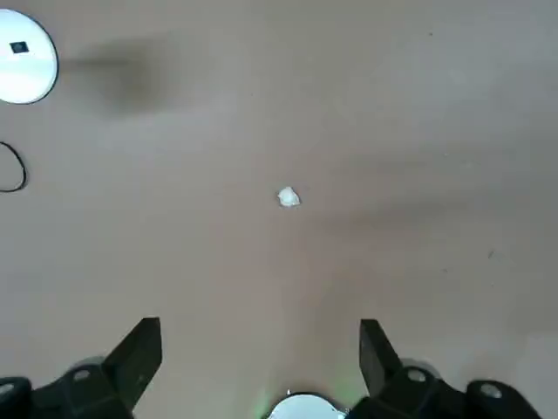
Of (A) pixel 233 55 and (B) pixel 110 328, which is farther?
(B) pixel 110 328

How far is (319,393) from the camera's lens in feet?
2.270

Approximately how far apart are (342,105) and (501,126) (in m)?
0.270

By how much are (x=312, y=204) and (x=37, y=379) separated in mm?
673

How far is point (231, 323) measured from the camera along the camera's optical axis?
2.154ft

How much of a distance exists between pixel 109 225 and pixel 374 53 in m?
0.544

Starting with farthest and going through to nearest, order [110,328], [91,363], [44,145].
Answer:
[110,328], [44,145], [91,363]

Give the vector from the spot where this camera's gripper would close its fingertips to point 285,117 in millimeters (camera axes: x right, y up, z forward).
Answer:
(17, 212, 406)

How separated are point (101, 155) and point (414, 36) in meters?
0.555

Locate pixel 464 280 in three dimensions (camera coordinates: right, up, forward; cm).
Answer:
(34.3, -12.4, 62.7)

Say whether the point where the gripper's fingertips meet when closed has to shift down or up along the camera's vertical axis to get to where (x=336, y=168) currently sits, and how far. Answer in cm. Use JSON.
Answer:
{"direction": "up", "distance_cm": 13.0}

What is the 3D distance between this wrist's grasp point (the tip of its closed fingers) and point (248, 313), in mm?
517

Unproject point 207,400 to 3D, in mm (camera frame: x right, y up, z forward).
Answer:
(-152, -388, 702)

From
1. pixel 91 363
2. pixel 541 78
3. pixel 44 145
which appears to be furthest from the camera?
pixel 44 145

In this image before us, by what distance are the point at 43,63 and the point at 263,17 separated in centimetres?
36.4

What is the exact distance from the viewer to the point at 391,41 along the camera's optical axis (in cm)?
53.2

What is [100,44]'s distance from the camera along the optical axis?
21.27 inches

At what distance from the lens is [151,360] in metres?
0.133

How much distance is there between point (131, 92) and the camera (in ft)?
1.829

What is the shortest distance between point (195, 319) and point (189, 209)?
22.1 cm

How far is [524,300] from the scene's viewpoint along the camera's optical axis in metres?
0.634

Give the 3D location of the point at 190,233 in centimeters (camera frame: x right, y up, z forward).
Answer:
(-16.3, -3.5, 61.4)

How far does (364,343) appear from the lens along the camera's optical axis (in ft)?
0.449

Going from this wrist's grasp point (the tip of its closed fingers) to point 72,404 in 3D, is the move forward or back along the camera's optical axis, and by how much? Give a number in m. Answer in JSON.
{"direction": "back", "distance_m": 0.073}

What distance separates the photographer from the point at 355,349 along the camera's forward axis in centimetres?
66.6

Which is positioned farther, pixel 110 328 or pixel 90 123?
pixel 110 328
